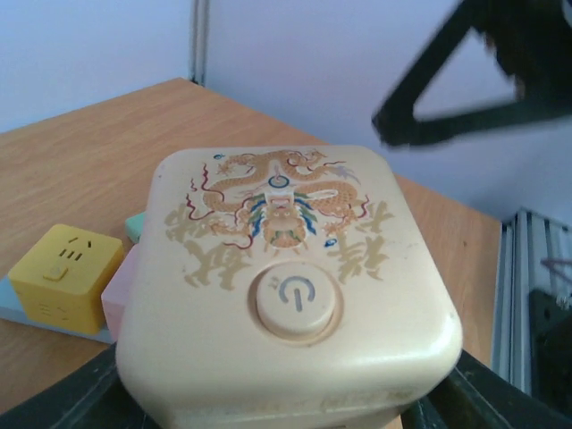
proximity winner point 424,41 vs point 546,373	Point 546,373
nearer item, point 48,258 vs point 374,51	Point 48,258
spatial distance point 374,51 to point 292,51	16 cm
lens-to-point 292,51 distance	68 cm
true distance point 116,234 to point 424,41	54 cm
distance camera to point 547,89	12 cm
